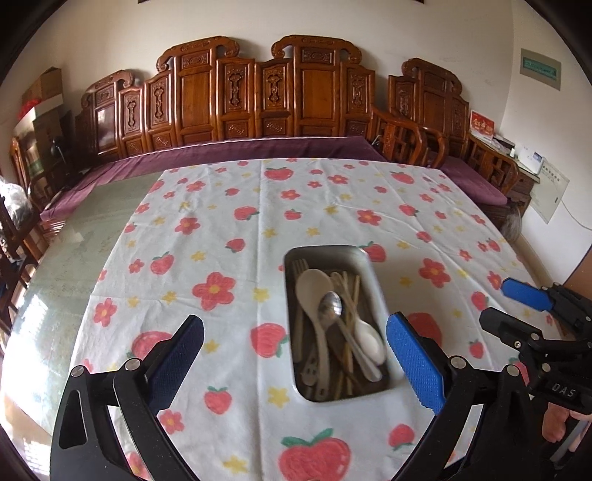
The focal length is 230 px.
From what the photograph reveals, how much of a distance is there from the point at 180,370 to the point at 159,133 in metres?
1.49

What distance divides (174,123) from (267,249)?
1216 millimetres

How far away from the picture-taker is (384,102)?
3.706ft

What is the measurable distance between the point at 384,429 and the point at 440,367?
0.22 m

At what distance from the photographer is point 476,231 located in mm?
467

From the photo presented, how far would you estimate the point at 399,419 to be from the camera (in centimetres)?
20.0

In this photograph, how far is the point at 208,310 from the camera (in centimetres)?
30.5

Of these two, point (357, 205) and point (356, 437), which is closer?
point (356, 437)

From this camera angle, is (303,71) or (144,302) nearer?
(144,302)

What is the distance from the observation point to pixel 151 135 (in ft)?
3.51

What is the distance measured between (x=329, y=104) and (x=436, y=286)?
3.881 feet

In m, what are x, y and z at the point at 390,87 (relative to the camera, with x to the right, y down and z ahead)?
(0.587, -1.011, 1.044)

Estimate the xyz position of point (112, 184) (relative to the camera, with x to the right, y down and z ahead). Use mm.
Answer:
(-667, -244, 604)

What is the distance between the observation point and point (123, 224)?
44.2cm

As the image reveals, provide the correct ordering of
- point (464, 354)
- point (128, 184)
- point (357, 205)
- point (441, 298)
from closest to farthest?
point (464, 354) → point (441, 298) → point (357, 205) → point (128, 184)

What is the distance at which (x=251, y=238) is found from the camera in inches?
16.33

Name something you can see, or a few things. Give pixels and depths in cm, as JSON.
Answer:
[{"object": "metal tray", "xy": [365, 259], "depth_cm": 32.1}]

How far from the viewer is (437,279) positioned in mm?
356
